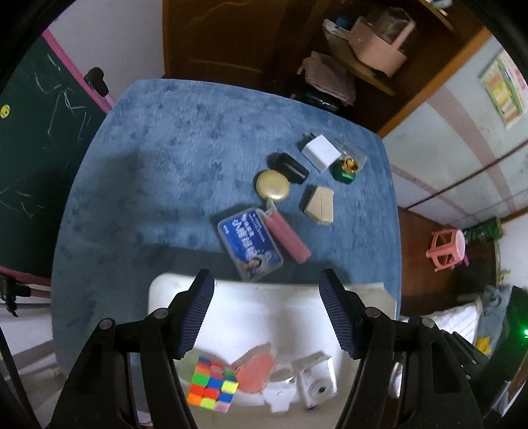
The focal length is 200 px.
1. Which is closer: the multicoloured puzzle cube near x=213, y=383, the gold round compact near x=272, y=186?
multicoloured puzzle cube
